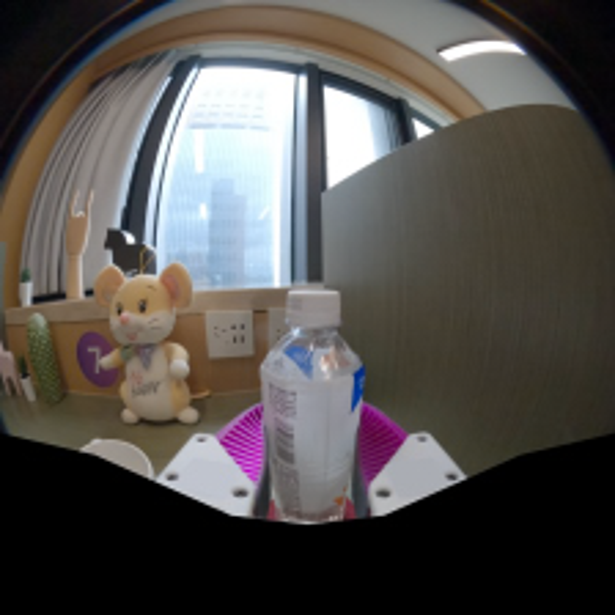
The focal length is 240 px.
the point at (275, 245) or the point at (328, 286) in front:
The point at (328, 286).
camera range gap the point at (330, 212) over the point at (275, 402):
32.7 cm.
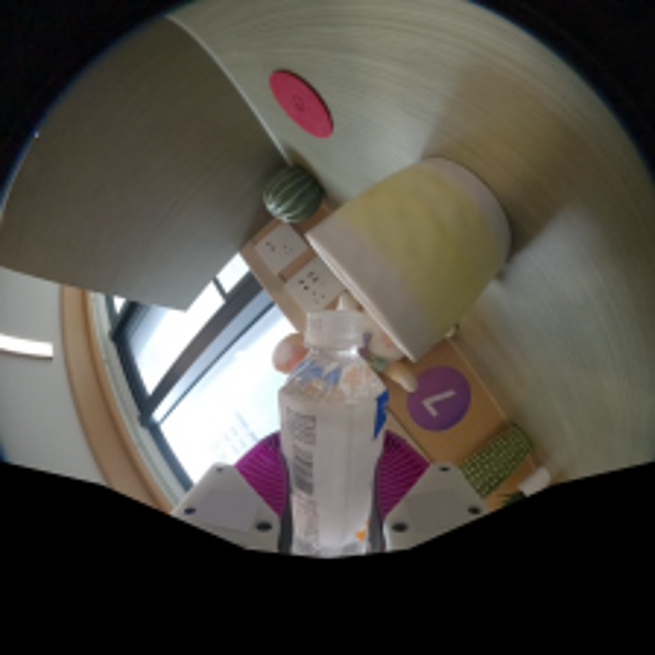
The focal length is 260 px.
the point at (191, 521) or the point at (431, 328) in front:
The point at (191, 521).
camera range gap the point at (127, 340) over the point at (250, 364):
22.6 cm.
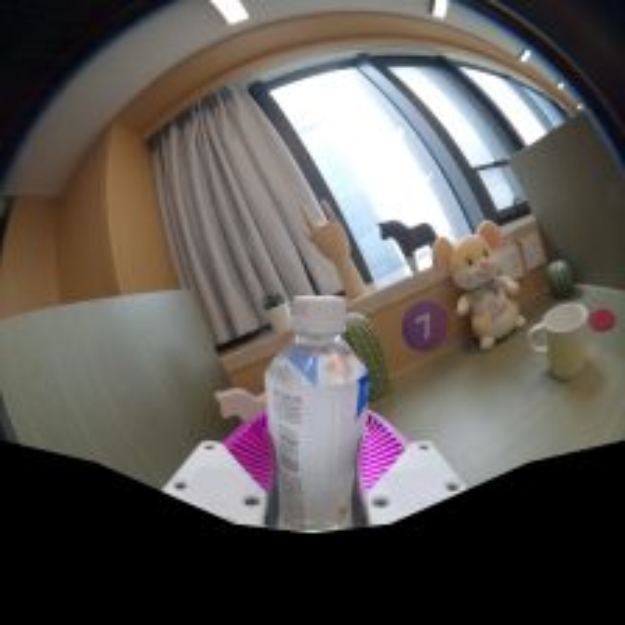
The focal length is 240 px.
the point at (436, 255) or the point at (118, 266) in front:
The point at (436, 255).
